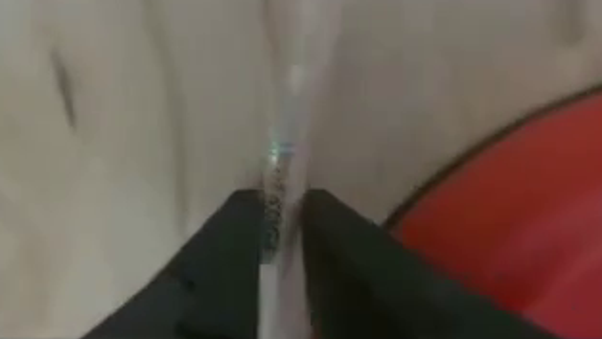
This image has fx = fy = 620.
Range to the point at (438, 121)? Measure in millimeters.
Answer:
about 110 mm
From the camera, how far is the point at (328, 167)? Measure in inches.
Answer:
about 4.4 in
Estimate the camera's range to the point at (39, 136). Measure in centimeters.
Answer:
about 10.2 cm
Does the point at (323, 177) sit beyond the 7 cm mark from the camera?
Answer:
yes
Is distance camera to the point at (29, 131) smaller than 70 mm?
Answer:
no
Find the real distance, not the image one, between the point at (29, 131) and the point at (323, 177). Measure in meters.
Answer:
about 0.052 m
